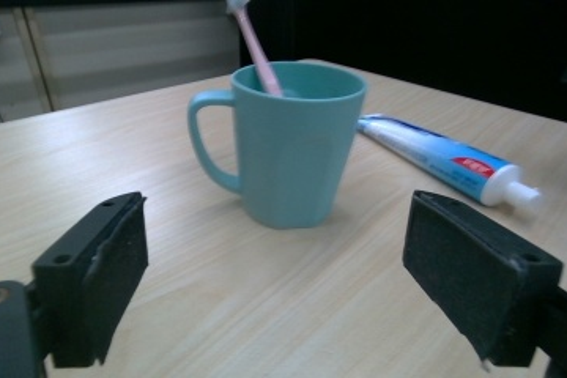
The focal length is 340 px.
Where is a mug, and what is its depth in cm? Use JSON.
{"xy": [295, 129], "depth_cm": 19.7}
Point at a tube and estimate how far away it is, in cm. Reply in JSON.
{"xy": [482, 175], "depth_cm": 27.1}
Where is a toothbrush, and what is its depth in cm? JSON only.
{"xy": [268, 85], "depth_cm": 23.0}
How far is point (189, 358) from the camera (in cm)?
17.0
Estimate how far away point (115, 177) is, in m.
0.308
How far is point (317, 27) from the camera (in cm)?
147.5
